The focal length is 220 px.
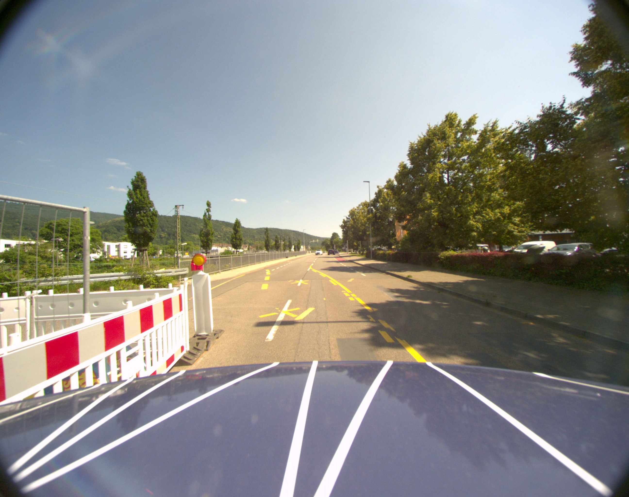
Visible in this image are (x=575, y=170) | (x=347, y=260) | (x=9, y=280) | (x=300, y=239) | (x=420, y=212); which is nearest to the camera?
(x=575, y=170)

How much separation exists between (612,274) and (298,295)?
28.2ft

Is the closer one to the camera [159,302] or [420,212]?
[159,302]

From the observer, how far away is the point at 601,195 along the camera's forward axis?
18.3ft

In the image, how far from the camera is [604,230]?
639 cm

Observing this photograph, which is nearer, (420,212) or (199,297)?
(199,297)

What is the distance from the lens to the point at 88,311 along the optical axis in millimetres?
3120

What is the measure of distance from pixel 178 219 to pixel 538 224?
40.4 m

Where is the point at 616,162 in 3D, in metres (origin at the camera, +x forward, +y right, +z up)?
(5.41, 7.38, 2.15)

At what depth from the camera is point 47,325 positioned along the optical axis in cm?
310

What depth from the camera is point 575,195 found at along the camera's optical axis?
627cm

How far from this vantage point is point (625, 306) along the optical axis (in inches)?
207

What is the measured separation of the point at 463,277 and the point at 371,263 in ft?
37.8

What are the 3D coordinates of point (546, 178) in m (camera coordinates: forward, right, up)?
(6.82, 7.12, 2.25)

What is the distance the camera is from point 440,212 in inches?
568

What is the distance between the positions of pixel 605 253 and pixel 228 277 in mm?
16708

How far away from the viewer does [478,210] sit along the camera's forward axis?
14.4 meters

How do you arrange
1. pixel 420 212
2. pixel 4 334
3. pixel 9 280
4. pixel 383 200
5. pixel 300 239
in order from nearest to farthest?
pixel 4 334, pixel 9 280, pixel 420 212, pixel 383 200, pixel 300 239

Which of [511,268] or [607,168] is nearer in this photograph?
[607,168]

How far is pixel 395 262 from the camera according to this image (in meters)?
20.8

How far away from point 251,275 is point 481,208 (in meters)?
16.0

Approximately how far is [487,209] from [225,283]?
16.7 m

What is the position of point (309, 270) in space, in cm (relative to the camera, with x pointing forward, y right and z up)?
(1746, -53, -158)
